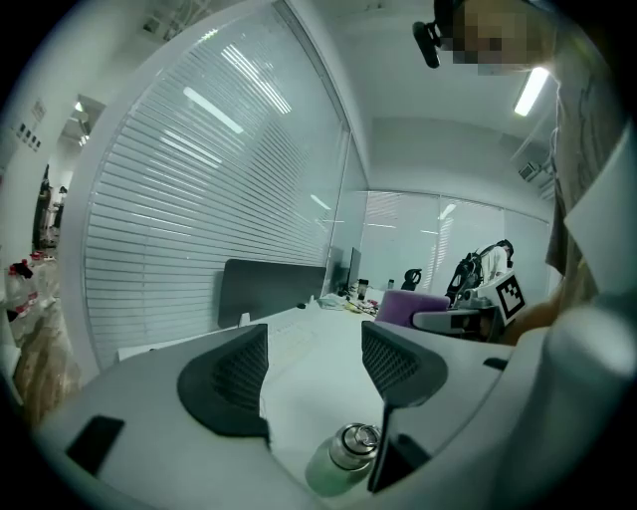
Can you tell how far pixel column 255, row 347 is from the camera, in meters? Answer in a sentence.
Pixel column 255, row 347 has a depth from the camera of 0.073 meters.

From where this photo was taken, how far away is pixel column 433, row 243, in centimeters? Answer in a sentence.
Looking through the camera, pixel column 433, row 243 is about 191.7 centimeters away.

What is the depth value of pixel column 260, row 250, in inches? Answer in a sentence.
Pixel column 260, row 250 has a depth from the camera of 23.1 inches.

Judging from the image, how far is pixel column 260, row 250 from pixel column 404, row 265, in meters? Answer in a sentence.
The segment joining pixel column 260, row 250 and pixel column 404, row 265 has a length of 2.121 meters.

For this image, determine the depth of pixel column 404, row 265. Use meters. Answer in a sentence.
In this image, the depth of pixel column 404, row 265 is roughly 2.049 meters.

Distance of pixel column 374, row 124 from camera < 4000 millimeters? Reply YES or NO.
YES

